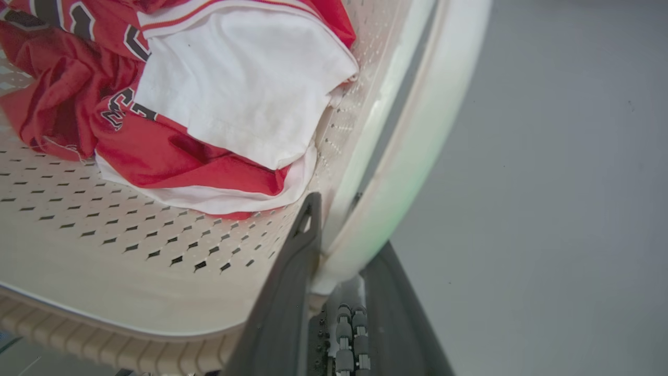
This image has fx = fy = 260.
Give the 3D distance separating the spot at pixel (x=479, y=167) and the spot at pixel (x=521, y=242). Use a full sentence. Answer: A straight line from the spot at pixel (x=479, y=167) to the spot at pixel (x=521, y=242) would be 139mm long.
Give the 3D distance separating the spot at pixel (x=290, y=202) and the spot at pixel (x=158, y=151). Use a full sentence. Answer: A straight line from the spot at pixel (x=290, y=202) to the spot at pixel (x=158, y=151) would be 97mm long.
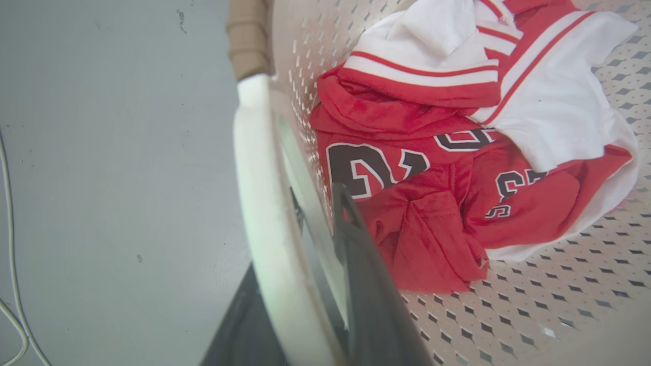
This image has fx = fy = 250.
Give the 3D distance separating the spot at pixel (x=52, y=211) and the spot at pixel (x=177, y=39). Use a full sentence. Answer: A straight line from the spot at pixel (x=52, y=211) to the spot at pixel (x=177, y=39) would be 388mm long.
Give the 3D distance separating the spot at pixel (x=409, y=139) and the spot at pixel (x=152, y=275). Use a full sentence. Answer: A straight line from the spot at pixel (x=409, y=139) to the spot at pixel (x=152, y=275) would be 486mm long.
